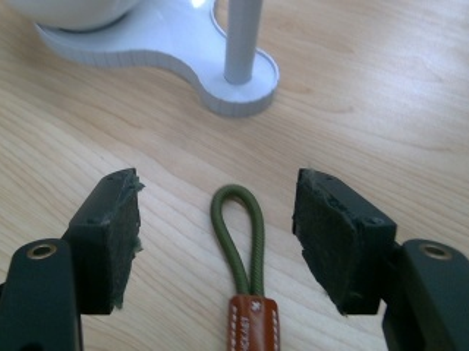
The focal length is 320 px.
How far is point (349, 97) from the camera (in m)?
0.232
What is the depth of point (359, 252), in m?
0.069
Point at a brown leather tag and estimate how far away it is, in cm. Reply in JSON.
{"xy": [252, 329], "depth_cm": 15.1}
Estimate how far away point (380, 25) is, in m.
0.268
